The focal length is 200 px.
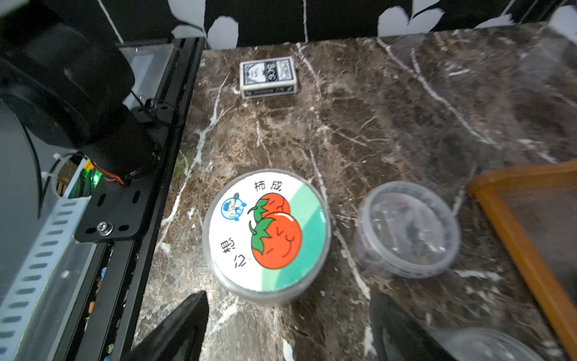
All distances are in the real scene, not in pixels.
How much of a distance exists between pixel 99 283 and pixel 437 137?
1.405 ft

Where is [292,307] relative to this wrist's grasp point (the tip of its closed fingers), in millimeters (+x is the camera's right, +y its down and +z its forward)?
(5, 52, 88)

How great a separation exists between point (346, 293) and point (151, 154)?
0.265 meters

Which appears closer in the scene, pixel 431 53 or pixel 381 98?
pixel 381 98

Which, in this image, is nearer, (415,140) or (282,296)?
(282,296)

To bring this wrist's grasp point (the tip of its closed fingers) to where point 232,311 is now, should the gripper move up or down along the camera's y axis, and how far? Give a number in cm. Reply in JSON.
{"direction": "down", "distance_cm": 5.6}

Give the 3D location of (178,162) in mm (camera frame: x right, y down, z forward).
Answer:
(-143, -29, 269)

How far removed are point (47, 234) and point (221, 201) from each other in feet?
0.779

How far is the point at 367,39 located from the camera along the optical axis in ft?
1.331

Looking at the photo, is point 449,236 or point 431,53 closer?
point 449,236

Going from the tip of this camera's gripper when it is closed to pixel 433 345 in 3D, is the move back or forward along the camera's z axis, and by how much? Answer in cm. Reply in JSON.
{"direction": "back", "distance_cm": 3.4}

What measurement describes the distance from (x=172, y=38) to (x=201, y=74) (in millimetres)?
156

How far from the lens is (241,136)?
288 mm

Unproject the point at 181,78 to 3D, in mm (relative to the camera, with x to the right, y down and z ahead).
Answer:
(-187, -179, 361)

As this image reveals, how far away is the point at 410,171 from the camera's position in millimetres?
250

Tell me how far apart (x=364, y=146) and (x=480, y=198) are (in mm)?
130

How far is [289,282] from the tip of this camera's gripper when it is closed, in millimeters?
19

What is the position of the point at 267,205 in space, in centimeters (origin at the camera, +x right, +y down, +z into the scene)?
(-1.2, 1.2, 13.4)

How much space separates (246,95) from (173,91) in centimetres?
13.2

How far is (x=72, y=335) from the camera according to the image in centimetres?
17.7

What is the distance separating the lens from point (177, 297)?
0.190 meters

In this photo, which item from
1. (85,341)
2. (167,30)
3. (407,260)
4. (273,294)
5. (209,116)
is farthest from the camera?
(167,30)

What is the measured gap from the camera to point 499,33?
15.68 inches

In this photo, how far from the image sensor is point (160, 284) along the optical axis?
0.196 m

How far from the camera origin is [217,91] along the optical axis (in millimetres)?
339

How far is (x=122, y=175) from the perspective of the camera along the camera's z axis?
0.235 metres

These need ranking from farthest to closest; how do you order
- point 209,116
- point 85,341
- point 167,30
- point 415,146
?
point 167,30 > point 209,116 > point 415,146 > point 85,341
